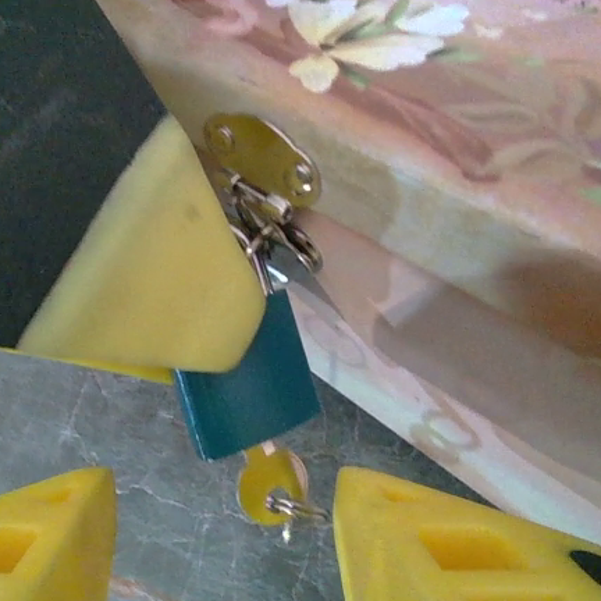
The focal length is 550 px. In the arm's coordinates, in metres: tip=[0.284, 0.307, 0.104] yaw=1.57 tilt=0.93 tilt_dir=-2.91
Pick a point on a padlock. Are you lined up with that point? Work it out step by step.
Padlock: pixel (246, 384)
Where the gripper would land if it went straight down: (307, 517)
Gap right in the picture ~ 0.006 m, ignoring height (the point only appears left of the landing spot because of the viewpoint)
Gap up in the picture ~ 0.017 m
Picture right, in the arm's axes = (cos(yaw), sin(yaw)) = (cos(1.57), sin(1.57)) = (0.001, 1.000)
Picture up, in the arm's axes = (-sin(yaw), cos(yaw)) = (-1.000, 0.001)
Move = gap right * picture right + gap up * picture up = 0.006 * (0.001, 1.000) + 0.017 * (-1.000, 0.001) = (-0.017, 0.006) m
New position = tip + move = (0.284, 0.307) + (-0.017, 0.006) = (0.267, 0.313) m
Distance to move = sqrt((-0.017)**2 + 0.006**2) = 0.018 m
Lined up (within 0.02 m)? 0.018 < 0.02, so yes
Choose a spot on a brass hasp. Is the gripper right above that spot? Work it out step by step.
Brass hasp: pixel (260, 156)
Where the gripper would land if it went straight down: (307, 517)
Gap right in the picture ~ 0.014 m, ignoring height (the point only appears left of the landing spot because of the viewpoint)
Gap up in the picture ~ 0.049 m
Picture right, in the arm's axes = (cos(yaw), sin(yaw)) = (cos(1.57), sin(1.57)) = (0.001, 1.000)
Picture up, in the arm's axes = (-sin(yaw), cos(yaw)) = (-1.000, 0.001)
Move = gap right * picture right + gap up * picture up = 0.014 * (0.001, 1.000) + 0.049 * (-1.000, 0.001) = (-0.049, 0.014) m
New position = tip + move = (0.284, 0.307) + (-0.049, 0.014) = (0.235, 0.321) m
Distance to move = sqrt((-0.049)**2 + 0.014**2) = 0.051 m
Lined up (within 0.02 m)? 0.051 >= 0.02, so no
